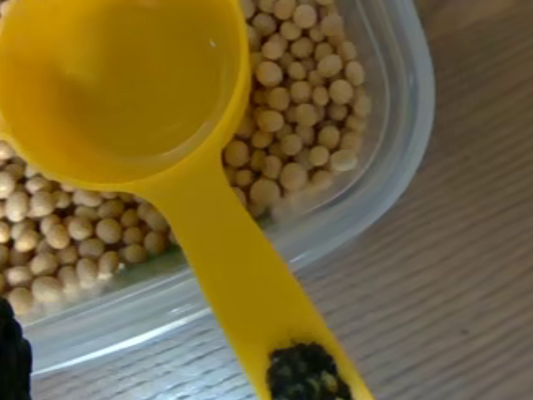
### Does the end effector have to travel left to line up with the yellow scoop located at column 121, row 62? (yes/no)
yes

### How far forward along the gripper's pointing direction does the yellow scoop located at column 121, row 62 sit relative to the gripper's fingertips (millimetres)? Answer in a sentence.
The fingertips would draw even with the yellow scoop located at column 121, row 62 after a forward move of 73 millimetres.

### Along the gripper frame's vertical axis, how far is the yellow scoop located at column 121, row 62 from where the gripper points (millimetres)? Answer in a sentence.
The up/down offset of the yellow scoop located at column 121, row 62 from the tool axis, in the tool frame, is 32 millimetres up.

